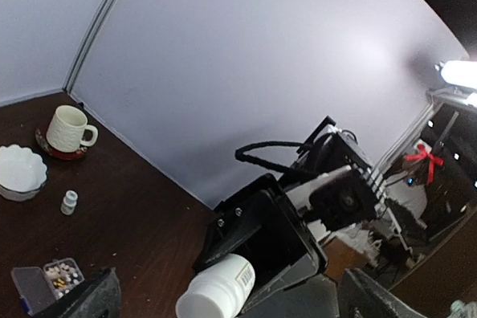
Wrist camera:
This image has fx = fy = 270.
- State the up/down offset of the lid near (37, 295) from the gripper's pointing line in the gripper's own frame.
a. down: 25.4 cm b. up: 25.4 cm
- a
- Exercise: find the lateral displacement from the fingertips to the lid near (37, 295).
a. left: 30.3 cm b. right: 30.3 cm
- a
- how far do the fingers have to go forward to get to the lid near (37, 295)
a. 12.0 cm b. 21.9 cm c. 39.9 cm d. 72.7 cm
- a
